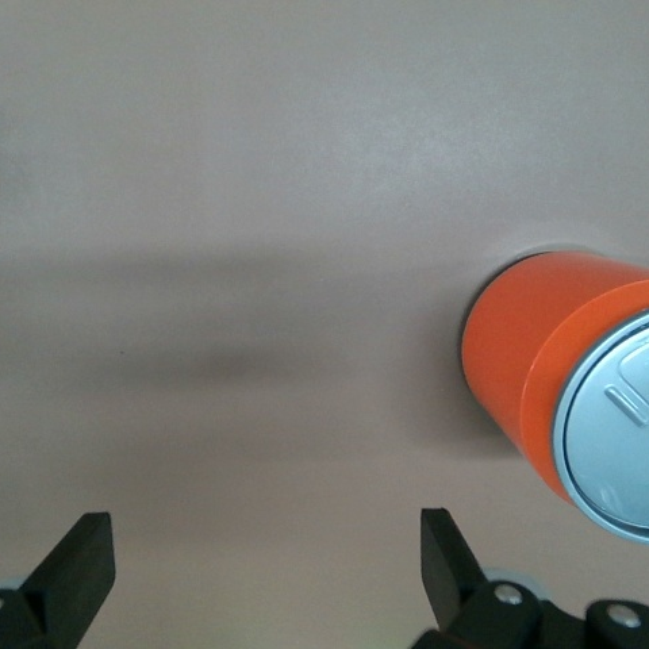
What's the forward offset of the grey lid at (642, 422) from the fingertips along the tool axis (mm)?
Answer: about 155mm
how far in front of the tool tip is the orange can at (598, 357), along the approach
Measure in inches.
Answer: about 6.0in
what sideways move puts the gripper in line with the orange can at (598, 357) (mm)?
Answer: right 192mm
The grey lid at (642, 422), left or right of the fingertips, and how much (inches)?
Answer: right 8.8in
